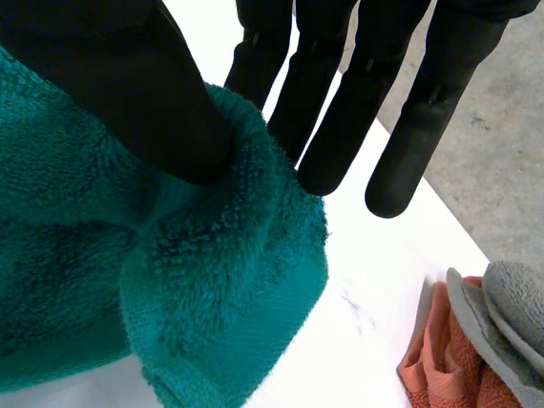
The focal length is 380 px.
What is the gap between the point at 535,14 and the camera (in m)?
0.462

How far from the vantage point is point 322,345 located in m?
0.218

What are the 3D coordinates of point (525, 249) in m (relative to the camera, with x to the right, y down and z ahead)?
(0.382, 0.069, 0.562)

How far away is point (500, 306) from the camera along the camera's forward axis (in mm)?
266

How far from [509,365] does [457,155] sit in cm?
41.2

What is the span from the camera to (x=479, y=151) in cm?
54.2

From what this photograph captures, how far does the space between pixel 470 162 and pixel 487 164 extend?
2.3cm

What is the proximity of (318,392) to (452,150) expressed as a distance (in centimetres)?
47.1

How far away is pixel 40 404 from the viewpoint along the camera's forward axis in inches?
4.61

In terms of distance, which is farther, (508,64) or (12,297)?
(508,64)

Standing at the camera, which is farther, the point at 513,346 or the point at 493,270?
the point at 493,270

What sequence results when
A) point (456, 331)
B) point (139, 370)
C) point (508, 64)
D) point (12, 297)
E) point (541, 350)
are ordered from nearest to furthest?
point (12, 297), point (139, 370), point (541, 350), point (456, 331), point (508, 64)

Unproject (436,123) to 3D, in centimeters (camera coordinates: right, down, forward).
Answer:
(5.1, -2.5, 11.5)

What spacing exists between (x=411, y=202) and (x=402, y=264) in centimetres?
14.9

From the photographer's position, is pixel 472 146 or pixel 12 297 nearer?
pixel 12 297

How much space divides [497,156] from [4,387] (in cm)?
59.7

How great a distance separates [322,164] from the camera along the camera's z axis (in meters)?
0.125

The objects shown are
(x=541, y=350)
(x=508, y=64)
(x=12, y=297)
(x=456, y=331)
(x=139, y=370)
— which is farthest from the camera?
(x=508, y=64)

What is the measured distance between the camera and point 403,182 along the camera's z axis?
11.7cm

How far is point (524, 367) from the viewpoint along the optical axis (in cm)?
20.4

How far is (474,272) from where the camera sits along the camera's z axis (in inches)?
19.41

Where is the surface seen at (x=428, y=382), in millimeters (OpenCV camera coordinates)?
(97, 110, 230)

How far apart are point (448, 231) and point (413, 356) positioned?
0.298 meters
